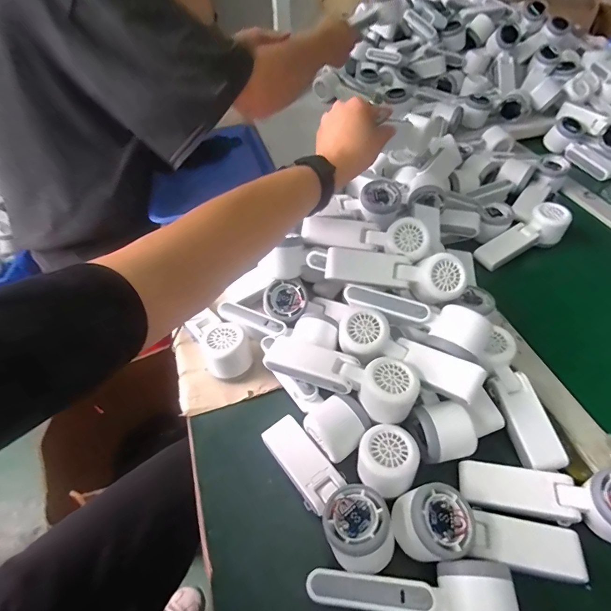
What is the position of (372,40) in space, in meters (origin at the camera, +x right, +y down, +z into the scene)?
(0.180, -0.718, 1.009)

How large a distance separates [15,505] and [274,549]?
1.227 metres

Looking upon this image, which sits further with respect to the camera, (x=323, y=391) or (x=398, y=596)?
(x=323, y=391)

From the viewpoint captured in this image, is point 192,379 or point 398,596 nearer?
point 398,596

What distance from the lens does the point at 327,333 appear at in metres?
0.462

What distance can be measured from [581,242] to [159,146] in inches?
27.29

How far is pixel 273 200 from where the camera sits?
14.02 inches

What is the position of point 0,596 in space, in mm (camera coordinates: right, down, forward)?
(-361, 344, 441)

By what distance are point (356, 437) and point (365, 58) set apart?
3.276 feet

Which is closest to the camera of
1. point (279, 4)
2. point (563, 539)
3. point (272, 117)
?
point (563, 539)

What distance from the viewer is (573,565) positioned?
0.324 m

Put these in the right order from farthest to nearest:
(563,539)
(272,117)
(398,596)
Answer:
(272,117) → (563,539) → (398,596)

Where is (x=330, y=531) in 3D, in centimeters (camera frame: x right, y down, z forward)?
(2.2, 19.5, 32.2)

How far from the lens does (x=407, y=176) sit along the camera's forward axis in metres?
0.639

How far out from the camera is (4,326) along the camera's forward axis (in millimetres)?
219

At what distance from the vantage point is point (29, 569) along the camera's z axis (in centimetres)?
46.9

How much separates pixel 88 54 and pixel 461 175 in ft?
2.086

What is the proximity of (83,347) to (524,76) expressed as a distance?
47.46 inches

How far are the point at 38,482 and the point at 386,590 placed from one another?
1.310 m

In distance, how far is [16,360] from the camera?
0.230 m

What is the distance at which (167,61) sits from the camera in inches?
20.54

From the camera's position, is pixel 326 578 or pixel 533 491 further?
pixel 533 491

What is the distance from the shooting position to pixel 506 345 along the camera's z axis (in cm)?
43.7
